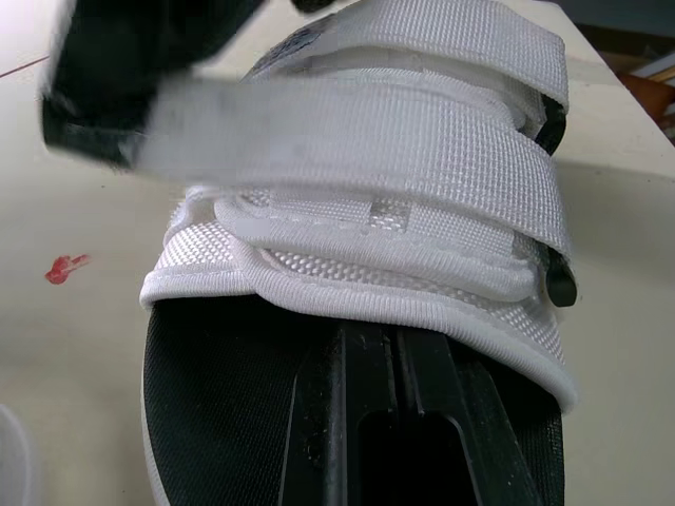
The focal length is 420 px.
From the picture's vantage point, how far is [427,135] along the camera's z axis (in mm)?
79

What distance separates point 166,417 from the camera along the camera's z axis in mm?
82

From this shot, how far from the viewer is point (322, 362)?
0.068 metres

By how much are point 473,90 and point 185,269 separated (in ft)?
0.248

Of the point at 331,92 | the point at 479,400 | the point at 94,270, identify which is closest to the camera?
the point at 479,400

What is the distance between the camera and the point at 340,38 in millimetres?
96

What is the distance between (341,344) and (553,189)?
0.207 feet

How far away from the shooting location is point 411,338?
67 mm

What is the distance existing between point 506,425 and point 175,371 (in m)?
0.063

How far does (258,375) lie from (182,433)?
0.019 metres

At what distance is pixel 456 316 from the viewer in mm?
69

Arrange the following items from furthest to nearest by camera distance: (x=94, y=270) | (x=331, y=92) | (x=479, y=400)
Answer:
(x=94, y=270)
(x=331, y=92)
(x=479, y=400)

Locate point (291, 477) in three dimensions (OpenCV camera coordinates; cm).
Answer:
(-0.6, 2.9, 5.3)

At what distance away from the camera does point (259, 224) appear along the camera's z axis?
80mm

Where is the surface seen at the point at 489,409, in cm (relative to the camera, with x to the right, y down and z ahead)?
(2.3, 2.4, 6.2)

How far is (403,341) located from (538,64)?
0.082m

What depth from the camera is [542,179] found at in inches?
3.57

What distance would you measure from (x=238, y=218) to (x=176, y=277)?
19 millimetres

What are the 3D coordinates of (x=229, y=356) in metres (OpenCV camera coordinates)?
(-0.022, 0.021, 0.084)

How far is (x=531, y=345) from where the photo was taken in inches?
2.97

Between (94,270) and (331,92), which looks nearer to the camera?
(331,92)

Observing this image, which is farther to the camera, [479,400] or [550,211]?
[550,211]
